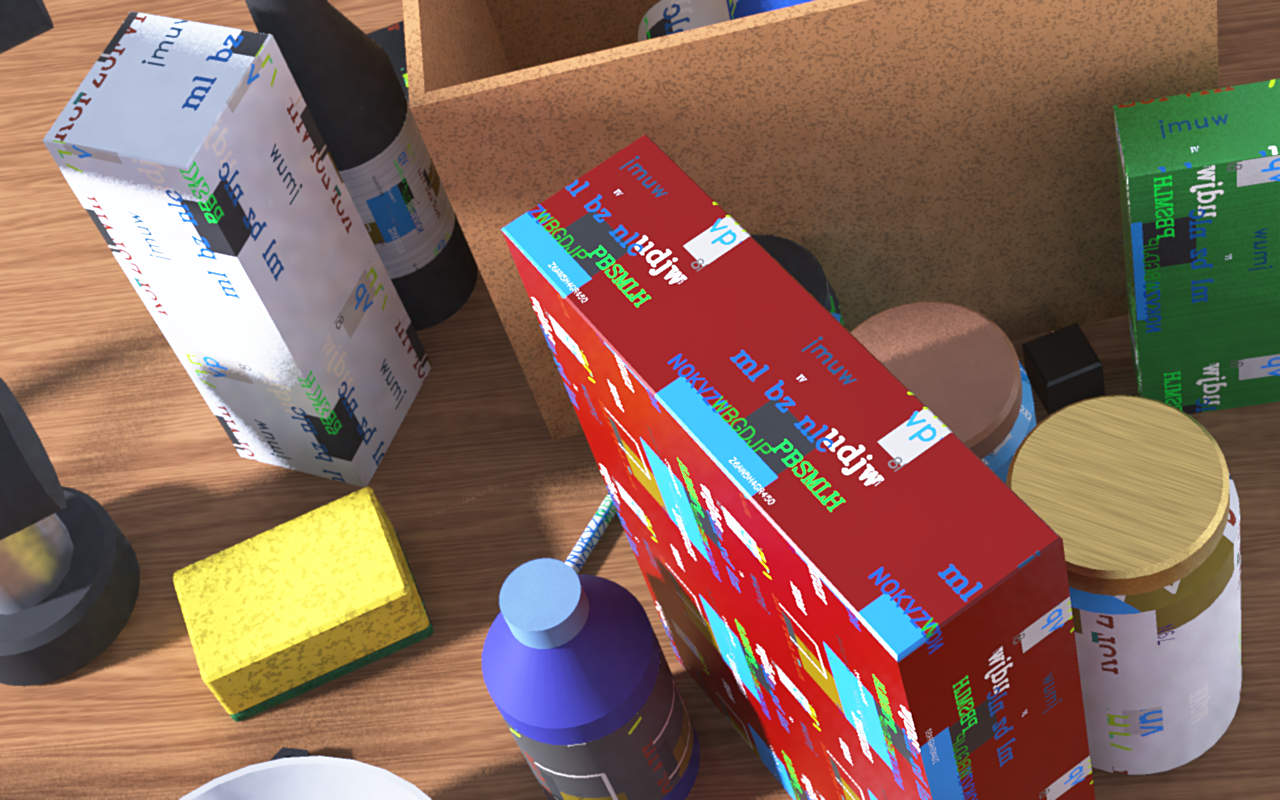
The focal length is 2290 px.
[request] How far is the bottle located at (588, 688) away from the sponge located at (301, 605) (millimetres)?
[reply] ~177 millimetres
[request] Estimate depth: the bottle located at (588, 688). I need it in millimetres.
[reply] ~828 millimetres
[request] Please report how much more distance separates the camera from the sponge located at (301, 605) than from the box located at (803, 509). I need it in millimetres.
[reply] ~318 millimetres
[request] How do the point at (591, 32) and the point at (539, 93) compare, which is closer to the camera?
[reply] the point at (539, 93)
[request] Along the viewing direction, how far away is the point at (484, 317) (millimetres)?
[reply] ~1076 millimetres
